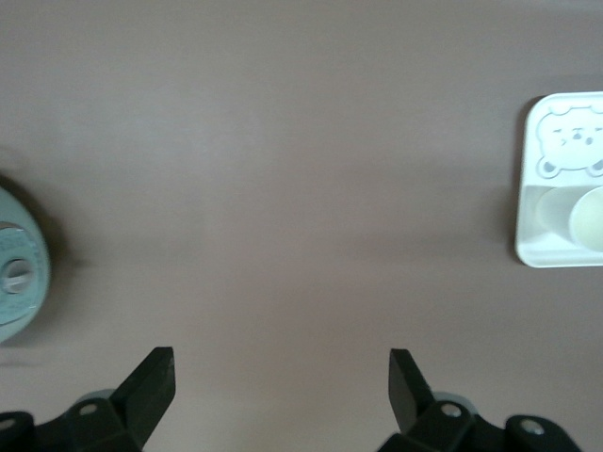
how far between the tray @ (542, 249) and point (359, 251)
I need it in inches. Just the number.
9.6
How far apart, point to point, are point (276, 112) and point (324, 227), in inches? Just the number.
6.3
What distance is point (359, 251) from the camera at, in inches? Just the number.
19.6
